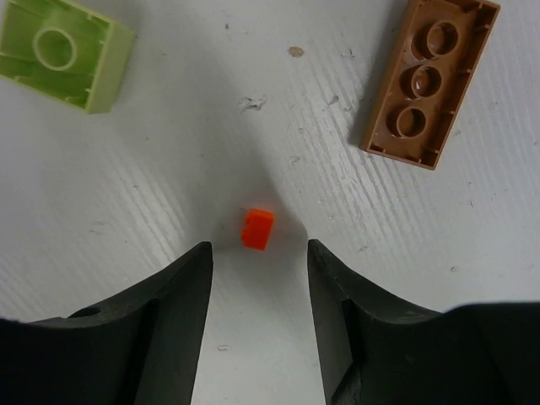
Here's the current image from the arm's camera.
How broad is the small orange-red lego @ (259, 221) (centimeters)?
roughly 1.2 cm
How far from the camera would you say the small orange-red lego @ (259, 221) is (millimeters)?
146 mm, roughly.
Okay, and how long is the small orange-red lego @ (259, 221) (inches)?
Around 0.7 in long.
